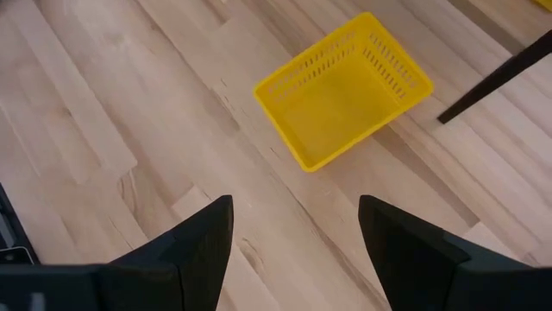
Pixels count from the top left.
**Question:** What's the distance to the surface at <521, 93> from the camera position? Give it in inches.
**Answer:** From where the picture was taken, the surface at <521, 93> is about 12.3in away.

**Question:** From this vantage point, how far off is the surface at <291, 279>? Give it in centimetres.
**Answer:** Looking through the camera, the surface at <291, 279> is about 32.0cm away.

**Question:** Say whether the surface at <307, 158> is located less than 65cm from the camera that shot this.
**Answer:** yes

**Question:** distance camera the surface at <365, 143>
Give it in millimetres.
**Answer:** The distance between the lens and the surface at <365, 143> is 333mm.

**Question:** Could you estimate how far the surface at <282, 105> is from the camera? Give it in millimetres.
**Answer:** The distance between the lens and the surface at <282, 105> is 349mm.

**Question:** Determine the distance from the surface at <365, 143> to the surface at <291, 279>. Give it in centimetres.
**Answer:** As the crow flies, the surface at <365, 143> to the surface at <291, 279> is 18.0cm.

